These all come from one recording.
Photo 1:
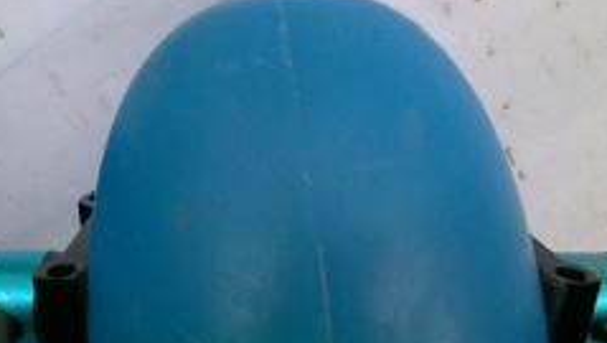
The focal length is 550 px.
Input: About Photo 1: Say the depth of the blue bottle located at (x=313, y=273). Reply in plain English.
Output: The estimated depth of the blue bottle located at (x=313, y=273) from the camera is 66 millimetres.
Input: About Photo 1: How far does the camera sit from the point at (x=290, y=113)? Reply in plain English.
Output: The camera sees the point at (x=290, y=113) at a depth of 73 millimetres.
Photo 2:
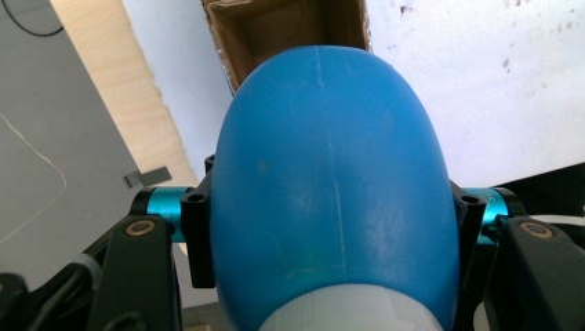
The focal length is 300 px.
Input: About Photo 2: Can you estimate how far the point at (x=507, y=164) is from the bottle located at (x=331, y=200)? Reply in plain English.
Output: The point at (x=507, y=164) lies at a distance from the bottle located at (x=331, y=200) of about 442 millimetres.
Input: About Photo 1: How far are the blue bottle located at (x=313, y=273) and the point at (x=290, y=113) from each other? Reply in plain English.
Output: The actual distance between the blue bottle located at (x=313, y=273) and the point at (x=290, y=113) is close to 21 millimetres.
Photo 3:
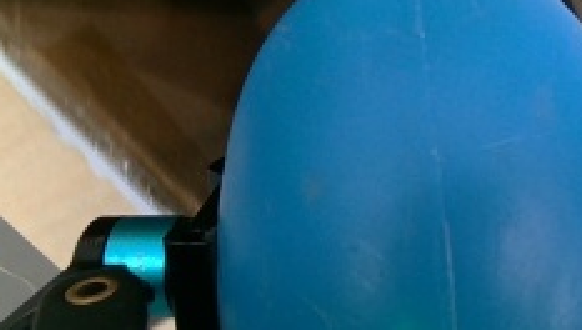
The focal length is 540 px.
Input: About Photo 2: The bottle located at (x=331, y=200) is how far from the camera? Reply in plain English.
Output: From the look of it, the bottle located at (x=331, y=200) is 65 millimetres from the camera.
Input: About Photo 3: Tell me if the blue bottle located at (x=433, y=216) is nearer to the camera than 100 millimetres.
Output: Yes.
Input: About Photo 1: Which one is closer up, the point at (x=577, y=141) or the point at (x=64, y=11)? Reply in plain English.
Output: Comparing the point at (x=577, y=141) and the point at (x=64, y=11), the smaller distance from the camera belongs to the point at (x=64, y=11).
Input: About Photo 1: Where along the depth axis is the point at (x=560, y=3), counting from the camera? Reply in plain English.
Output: The point at (x=560, y=3) is at a depth of 214 millimetres.
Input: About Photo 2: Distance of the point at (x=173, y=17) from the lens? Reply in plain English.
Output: In camera coordinates, the point at (x=173, y=17) has a depth of 353 millimetres.
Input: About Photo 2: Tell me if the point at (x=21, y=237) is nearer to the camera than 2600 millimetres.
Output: Yes.
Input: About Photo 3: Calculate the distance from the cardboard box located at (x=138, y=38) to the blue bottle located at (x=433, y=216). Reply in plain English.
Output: Between the cardboard box located at (x=138, y=38) and the blue bottle located at (x=433, y=216), the distance is 114 millimetres.
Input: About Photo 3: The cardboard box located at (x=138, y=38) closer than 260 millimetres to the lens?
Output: Yes.
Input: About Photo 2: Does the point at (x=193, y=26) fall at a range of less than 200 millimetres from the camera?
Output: No.
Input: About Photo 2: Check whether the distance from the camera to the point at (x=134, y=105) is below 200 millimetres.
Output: No.
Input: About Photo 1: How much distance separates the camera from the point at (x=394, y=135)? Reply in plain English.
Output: In camera coordinates, the point at (x=394, y=135) has a depth of 75 millimetres.
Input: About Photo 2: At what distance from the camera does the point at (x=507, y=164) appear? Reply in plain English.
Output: Measured from the camera, the point at (x=507, y=164) is 405 millimetres away.
